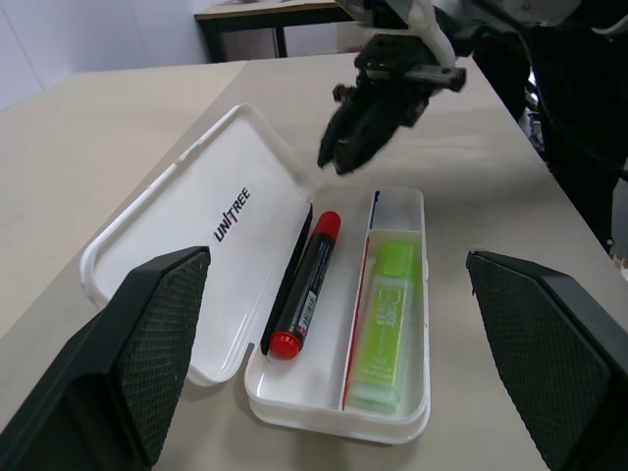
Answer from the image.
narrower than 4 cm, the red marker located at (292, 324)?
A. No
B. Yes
B.
